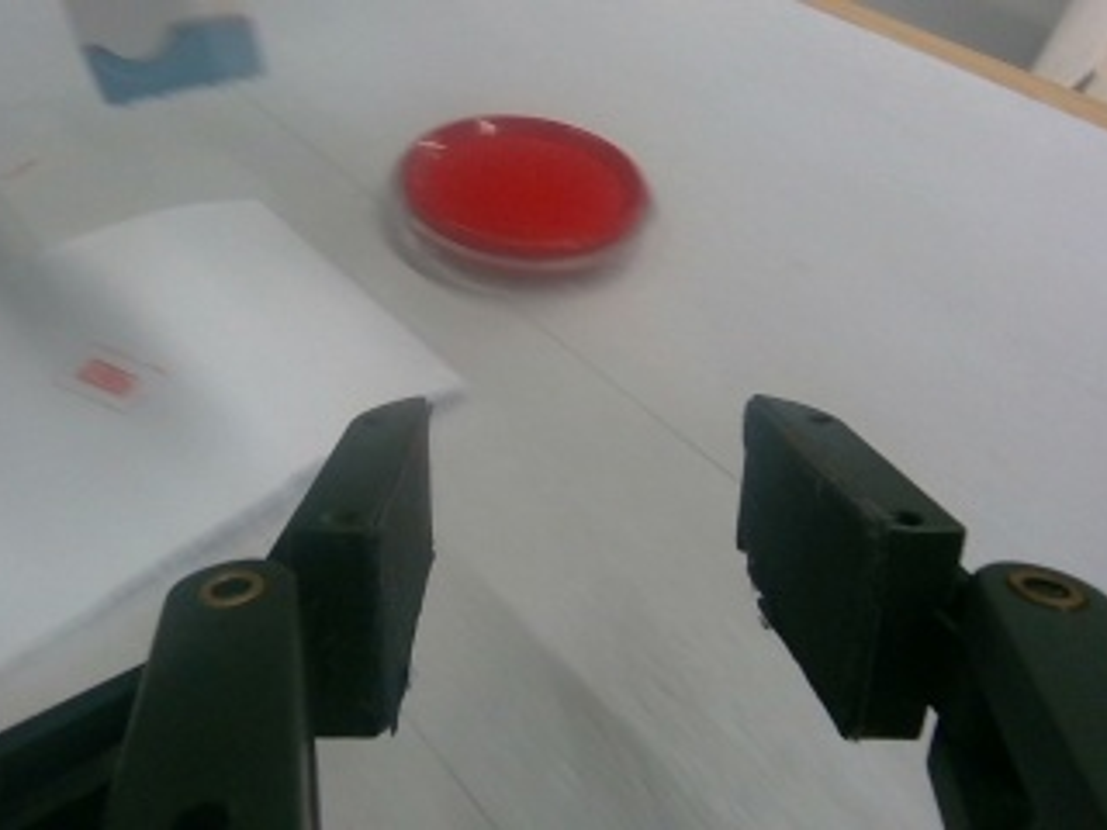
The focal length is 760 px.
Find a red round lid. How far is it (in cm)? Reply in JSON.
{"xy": [524, 188], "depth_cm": 22.9}
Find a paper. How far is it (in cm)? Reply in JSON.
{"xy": [57, 420], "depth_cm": 16.3}
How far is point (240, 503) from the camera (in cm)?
15.4
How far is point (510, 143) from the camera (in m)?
0.245
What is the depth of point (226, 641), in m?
0.060
